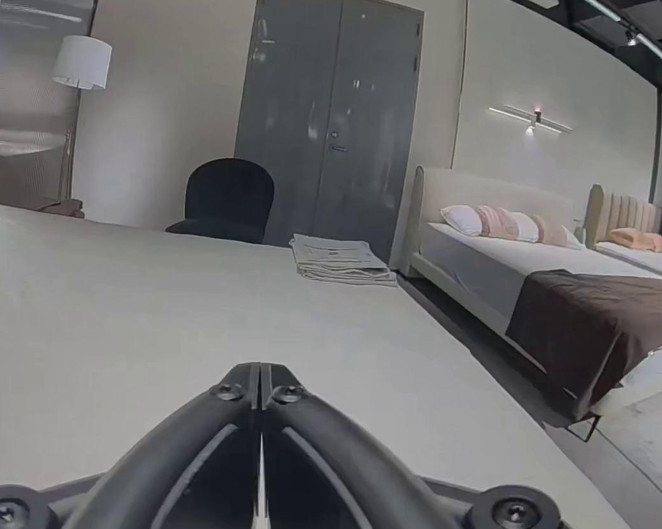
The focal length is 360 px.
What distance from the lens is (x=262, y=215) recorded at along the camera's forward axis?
73.92 inches

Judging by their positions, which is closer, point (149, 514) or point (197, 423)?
point (149, 514)

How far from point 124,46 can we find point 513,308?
320.4 cm

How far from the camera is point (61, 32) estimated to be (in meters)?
1.674

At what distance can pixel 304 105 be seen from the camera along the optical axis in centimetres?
266.1

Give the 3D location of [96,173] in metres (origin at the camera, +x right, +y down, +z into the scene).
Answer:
(-1.831, -0.678, 2.373)

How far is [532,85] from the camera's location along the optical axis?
300.3 cm

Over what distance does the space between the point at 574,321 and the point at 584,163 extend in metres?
3.068

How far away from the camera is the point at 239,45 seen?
239.1cm

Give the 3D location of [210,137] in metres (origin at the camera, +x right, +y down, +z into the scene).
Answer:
(-0.912, -0.968, 2.554)

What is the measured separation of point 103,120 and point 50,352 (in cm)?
258.6

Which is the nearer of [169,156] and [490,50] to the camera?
[169,156]

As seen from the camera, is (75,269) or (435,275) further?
(435,275)

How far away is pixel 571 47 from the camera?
9.823 feet

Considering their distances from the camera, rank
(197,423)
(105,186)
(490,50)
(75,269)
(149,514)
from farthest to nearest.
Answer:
(490,50), (105,186), (75,269), (197,423), (149,514)

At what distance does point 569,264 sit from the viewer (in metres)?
2.009

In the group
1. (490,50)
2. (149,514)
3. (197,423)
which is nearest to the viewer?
(149,514)

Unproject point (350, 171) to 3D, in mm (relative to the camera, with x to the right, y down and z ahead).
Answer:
(167, -753, 2908)

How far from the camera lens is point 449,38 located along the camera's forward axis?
8.969 feet

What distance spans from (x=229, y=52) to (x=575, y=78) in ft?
11.902

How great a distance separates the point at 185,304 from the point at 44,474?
0.496 metres

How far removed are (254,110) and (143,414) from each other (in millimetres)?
2605

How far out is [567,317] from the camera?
1365 millimetres
